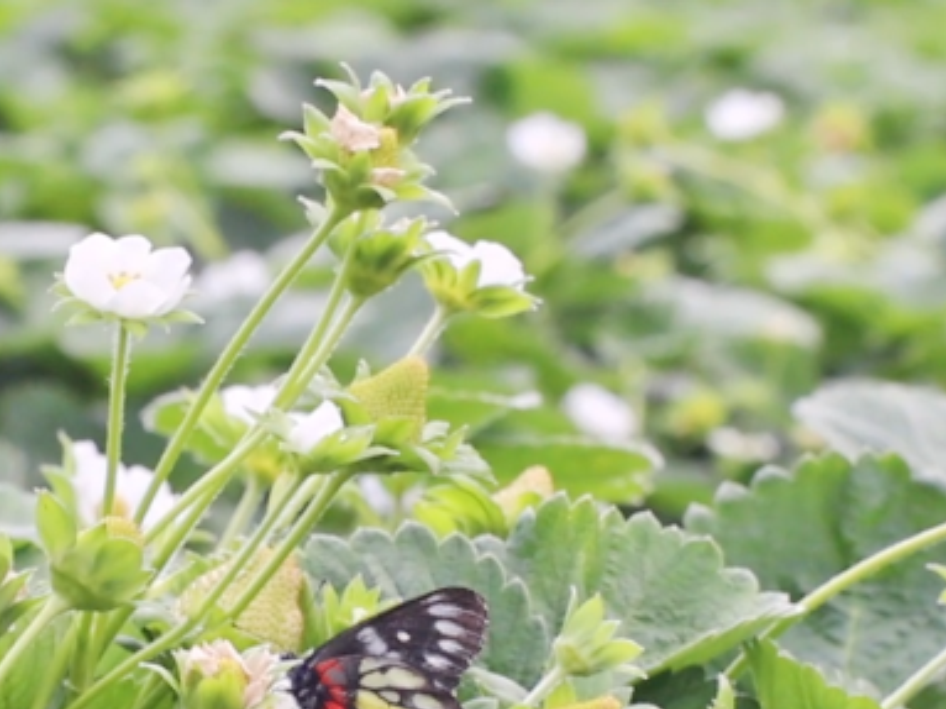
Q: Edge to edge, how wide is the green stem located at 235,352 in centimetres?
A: About 0.3 centimeters.
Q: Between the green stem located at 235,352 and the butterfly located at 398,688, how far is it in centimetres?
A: About 6.8 centimeters.
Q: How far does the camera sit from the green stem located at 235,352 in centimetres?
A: About 50.4 centimeters.
